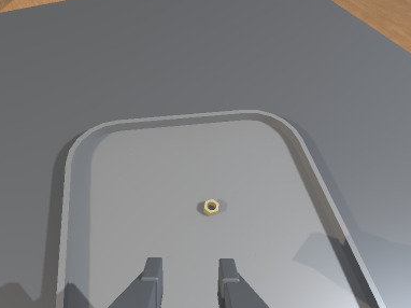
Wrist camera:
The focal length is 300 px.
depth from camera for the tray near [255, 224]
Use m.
Somewhere near 0.205m.
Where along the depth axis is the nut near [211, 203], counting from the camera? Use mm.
Looks like 210mm.
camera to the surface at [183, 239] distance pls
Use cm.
Its depth is about 19.3cm.
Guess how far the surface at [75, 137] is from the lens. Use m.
The surface at [75, 137] sits about 0.241m away.
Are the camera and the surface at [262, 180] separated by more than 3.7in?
Yes.
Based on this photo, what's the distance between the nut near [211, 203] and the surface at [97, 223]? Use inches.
The distance is about 3.1in.
